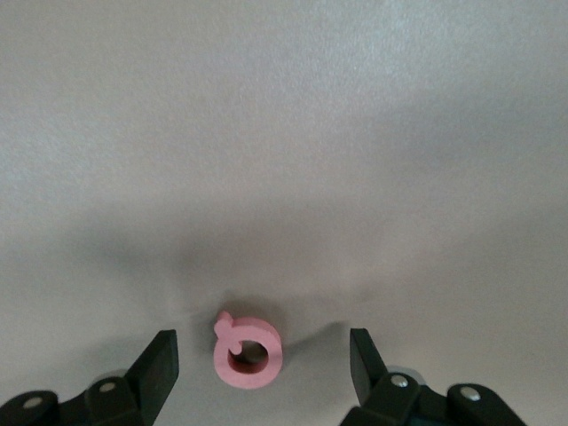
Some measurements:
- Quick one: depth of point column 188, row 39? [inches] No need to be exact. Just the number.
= 5
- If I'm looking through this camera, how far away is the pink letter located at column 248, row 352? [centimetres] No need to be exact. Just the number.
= 16
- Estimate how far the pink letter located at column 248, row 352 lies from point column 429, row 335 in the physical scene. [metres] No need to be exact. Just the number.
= 0.09
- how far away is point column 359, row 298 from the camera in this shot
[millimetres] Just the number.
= 159
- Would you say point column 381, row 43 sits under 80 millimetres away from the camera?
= nope
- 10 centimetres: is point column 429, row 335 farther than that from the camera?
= yep
